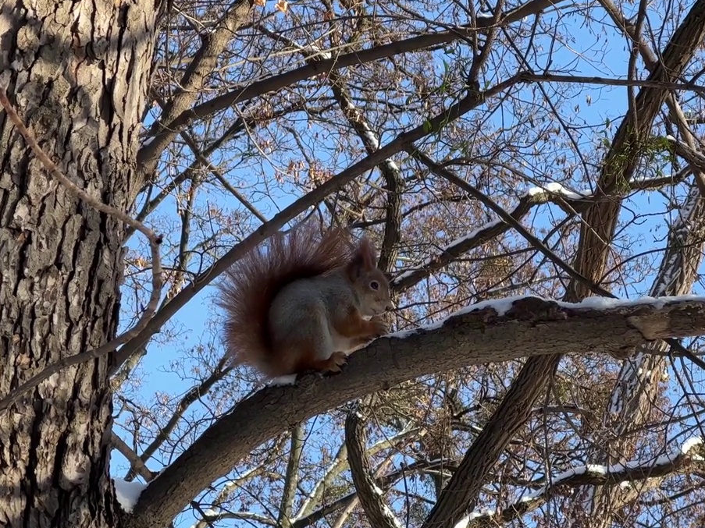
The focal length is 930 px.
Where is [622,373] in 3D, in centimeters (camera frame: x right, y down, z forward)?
(146, 59, 503)

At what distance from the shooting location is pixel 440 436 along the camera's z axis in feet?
15.8

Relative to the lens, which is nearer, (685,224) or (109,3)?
(109,3)

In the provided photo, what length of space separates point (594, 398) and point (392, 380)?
3.04 m

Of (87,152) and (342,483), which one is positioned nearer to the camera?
(87,152)

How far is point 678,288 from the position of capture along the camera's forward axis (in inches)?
191

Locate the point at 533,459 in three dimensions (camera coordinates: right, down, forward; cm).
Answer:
(99, 107, 507)

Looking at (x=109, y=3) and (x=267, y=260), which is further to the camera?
(x=267, y=260)

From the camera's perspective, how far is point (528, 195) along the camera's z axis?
4358 mm

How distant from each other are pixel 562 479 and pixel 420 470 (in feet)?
2.89

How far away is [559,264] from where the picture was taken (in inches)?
114

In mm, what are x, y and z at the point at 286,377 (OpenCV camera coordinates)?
(-181, 310, 2522)

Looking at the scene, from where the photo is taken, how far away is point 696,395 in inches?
124

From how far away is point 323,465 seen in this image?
290 inches

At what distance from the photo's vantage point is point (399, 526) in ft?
16.5

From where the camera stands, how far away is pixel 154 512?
7.68ft

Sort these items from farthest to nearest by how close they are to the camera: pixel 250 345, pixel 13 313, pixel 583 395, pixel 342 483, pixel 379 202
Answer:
pixel 342 483
pixel 379 202
pixel 583 395
pixel 250 345
pixel 13 313

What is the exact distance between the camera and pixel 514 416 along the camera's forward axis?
399cm

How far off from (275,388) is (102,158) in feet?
2.46

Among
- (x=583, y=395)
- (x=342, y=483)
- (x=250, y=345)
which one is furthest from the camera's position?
(x=342, y=483)

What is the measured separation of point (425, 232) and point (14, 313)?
3679 millimetres

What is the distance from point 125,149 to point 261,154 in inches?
59.0

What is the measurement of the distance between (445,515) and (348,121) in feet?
6.74
